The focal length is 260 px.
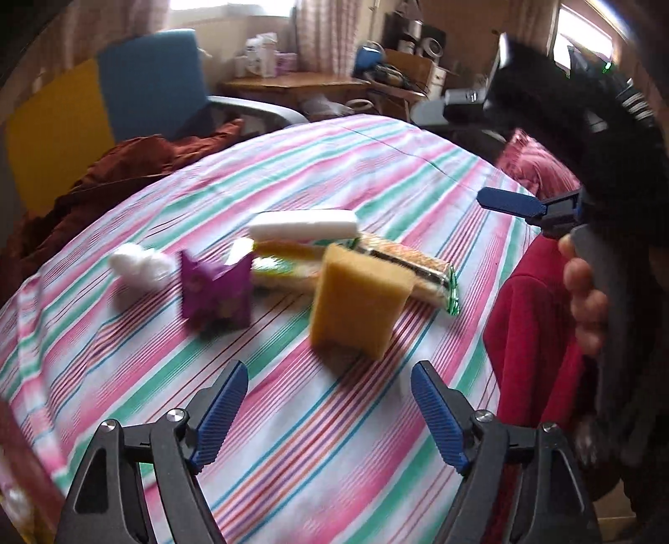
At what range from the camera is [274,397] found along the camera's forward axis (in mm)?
161

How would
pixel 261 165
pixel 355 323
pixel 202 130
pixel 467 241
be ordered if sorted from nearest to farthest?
pixel 355 323 < pixel 467 241 < pixel 261 165 < pixel 202 130

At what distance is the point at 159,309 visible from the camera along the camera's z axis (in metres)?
0.189

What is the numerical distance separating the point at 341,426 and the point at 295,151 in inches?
15.27

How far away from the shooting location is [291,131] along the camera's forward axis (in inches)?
16.95

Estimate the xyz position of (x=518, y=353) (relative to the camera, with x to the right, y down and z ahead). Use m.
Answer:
(0.147, 0.049, 0.157)

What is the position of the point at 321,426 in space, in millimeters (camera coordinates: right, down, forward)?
(-5, 88, 152)

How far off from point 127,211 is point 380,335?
35.6cm

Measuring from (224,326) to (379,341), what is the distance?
0.118 meters

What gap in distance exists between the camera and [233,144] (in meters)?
0.482

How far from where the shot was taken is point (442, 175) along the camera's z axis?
37.9cm

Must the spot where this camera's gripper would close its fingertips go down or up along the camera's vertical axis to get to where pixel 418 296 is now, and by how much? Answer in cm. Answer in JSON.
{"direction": "up", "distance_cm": 3.0}

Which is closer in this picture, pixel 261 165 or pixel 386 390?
pixel 386 390

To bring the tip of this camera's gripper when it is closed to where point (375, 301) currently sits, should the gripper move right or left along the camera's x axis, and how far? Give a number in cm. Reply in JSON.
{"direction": "right", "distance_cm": 2.7}

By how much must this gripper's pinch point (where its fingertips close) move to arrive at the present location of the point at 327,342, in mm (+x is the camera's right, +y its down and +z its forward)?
(-1, 3, 54)

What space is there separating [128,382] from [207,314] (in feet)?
0.299

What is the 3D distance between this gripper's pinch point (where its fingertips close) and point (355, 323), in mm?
40

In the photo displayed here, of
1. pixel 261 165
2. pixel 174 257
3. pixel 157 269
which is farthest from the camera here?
pixel 261 165

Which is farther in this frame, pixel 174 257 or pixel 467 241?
pixel 467 241

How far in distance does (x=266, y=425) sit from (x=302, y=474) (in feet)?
0.134

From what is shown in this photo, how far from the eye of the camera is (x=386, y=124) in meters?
0.516

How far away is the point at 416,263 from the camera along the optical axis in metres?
0.217

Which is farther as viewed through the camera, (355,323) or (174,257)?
(174,257)

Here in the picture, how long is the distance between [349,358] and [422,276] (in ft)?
0.306

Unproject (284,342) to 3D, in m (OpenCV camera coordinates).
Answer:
(-0.034, 0.038, 0.187)

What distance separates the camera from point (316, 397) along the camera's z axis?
16.4cm

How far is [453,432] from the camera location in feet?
0.230
